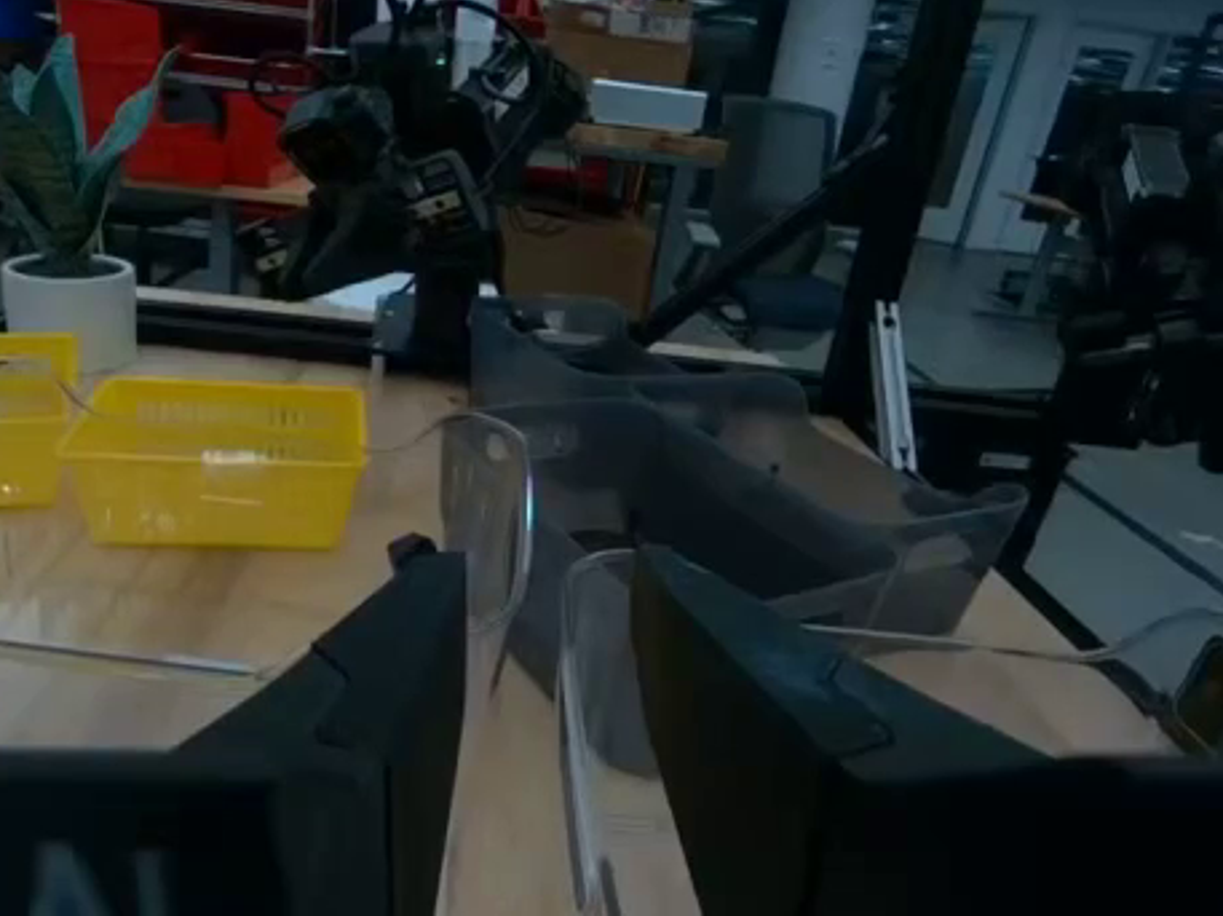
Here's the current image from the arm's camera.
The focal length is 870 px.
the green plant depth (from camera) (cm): 62.5
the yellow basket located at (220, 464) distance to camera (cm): 43.1
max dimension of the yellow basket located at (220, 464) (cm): 14.5
